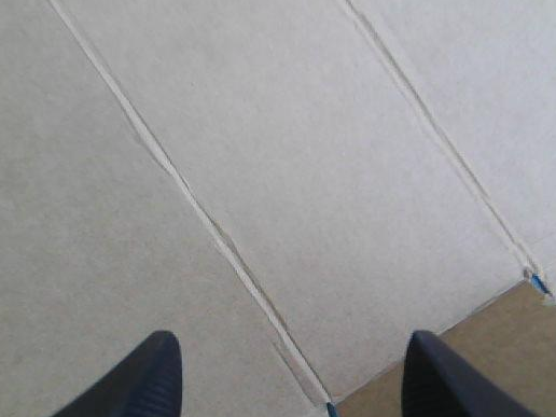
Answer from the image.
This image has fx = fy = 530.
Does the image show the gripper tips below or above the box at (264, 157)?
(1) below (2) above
1
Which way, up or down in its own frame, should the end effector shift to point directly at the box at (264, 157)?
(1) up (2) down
1
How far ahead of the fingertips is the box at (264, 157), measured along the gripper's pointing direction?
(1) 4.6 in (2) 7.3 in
1
